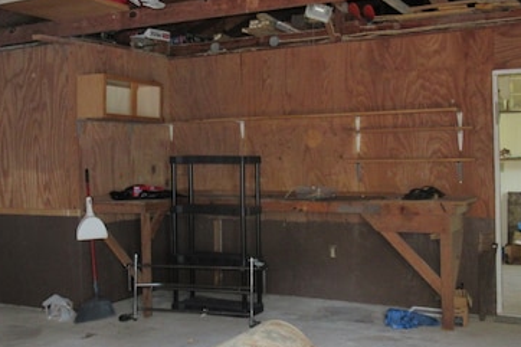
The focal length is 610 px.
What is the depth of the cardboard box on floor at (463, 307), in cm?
510.5
